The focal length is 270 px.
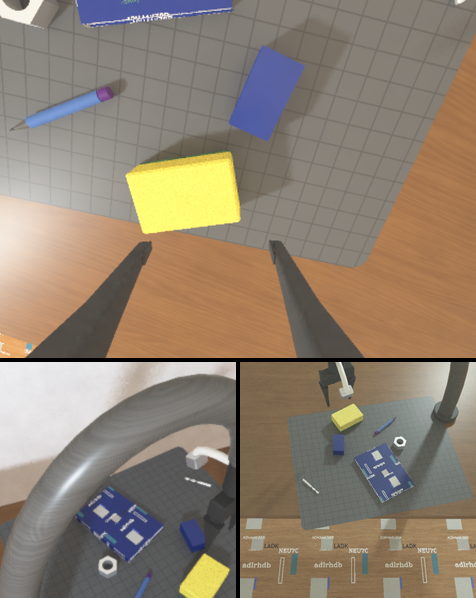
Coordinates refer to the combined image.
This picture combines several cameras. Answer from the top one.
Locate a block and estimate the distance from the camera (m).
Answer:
(265, 93), 0.223 m

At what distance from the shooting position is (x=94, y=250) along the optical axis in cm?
30.5

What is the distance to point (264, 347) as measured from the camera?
1.162ft

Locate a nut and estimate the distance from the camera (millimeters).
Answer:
(10, 2), 214 millimeters

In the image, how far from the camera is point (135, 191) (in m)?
0.242

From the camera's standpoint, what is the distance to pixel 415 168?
274 mm

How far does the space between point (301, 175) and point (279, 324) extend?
0.653 ft

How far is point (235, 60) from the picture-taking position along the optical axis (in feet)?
0.787

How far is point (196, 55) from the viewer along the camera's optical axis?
0.782 ft

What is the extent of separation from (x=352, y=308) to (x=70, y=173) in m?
0.359

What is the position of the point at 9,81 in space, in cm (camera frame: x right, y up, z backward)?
(-21.4, 9.0, -24.4)

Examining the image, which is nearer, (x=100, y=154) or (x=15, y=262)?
(x=100, y=154)

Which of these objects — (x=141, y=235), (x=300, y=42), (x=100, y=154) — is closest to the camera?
(x=300, y=42)

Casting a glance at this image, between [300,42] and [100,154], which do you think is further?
[100,154]

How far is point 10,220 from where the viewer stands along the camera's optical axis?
29.2cm

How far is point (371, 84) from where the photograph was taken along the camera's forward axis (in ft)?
0.812

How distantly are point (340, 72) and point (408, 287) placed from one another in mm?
260

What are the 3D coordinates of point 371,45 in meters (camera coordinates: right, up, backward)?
(0.114, 0.114, -0.237)

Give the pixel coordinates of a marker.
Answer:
[66,108]

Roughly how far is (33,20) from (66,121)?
0.083m

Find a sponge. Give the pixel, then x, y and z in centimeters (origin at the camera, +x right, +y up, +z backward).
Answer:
[185, 191], at (-4.8, -1.2, -24.2)
